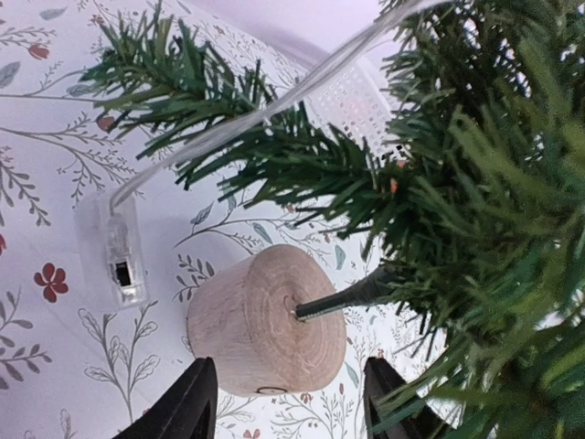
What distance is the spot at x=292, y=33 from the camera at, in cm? 48.4cm
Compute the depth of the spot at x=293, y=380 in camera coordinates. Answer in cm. 13.0cm
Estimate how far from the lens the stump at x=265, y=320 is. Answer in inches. 5.3in
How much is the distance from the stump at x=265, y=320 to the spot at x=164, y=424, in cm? 8.1cm
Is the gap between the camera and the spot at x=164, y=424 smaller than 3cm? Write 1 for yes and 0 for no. 0
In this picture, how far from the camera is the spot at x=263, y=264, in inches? 6.0in
